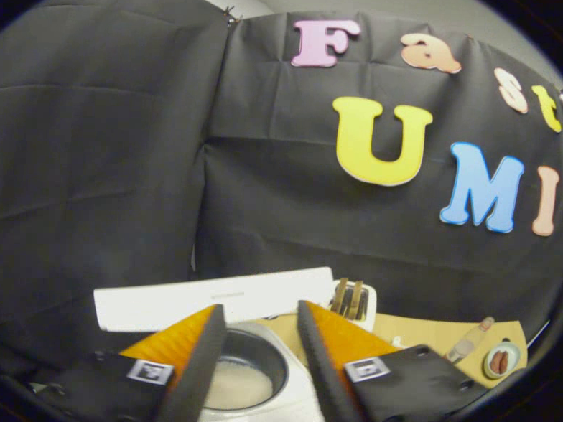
Query: Distance of the spot at pixel (171, 207) from the lens? Answer in mm.
Result: 826 mm
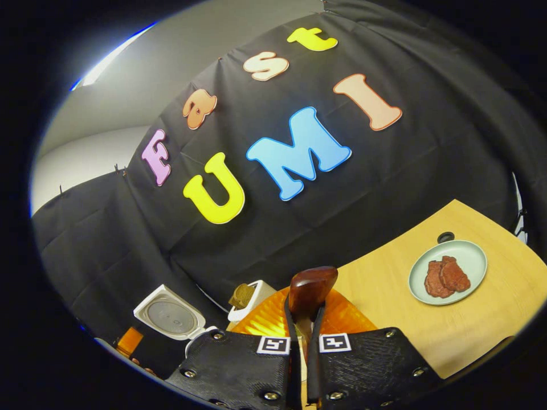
Query: Distance of the wooden spoon at pixel (309, 290) from the lens? Answer in mm.
Result: 89 mm
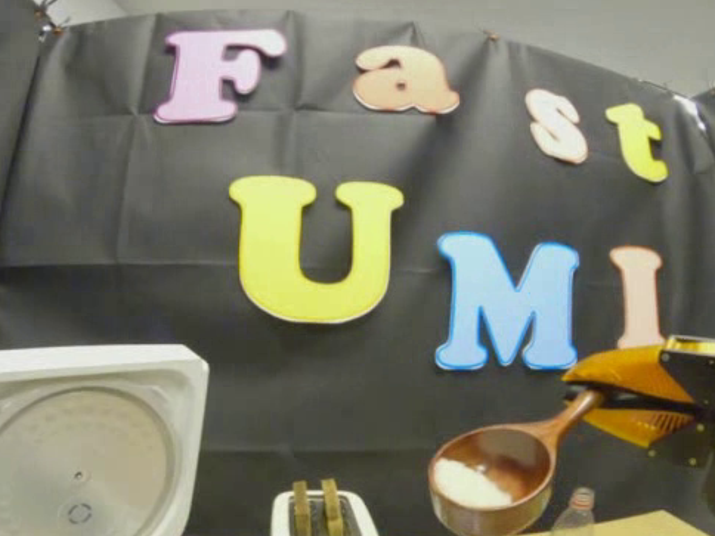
Query: Distance of the spot at pixel (238, 124) from the lens? Answer in mm.
Result: 1000 mm
